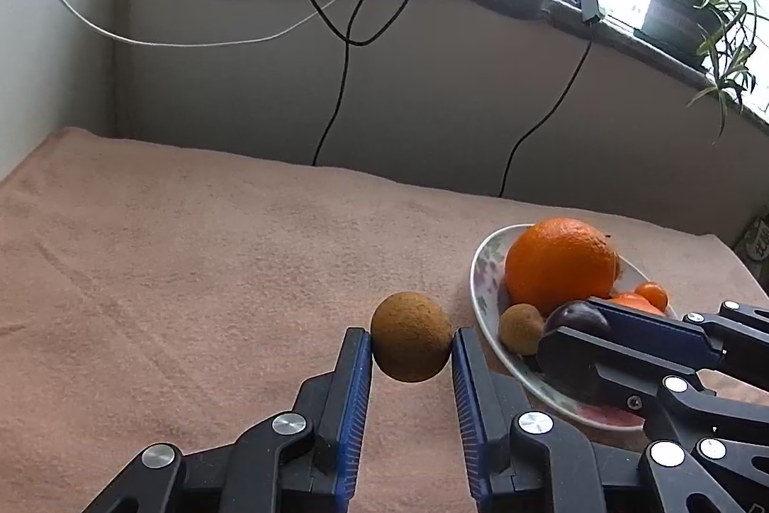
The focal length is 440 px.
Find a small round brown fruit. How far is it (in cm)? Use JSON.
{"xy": [410, 328], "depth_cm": 11.8}
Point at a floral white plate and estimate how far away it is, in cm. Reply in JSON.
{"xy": [489, 293], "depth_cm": 27.0}
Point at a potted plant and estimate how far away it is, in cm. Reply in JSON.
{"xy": [689, 27], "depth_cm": 51.5}
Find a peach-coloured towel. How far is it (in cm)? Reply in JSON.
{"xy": [127, 296], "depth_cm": 20.6}
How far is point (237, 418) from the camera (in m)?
0.179
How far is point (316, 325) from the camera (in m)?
0.239
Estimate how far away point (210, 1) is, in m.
0.375
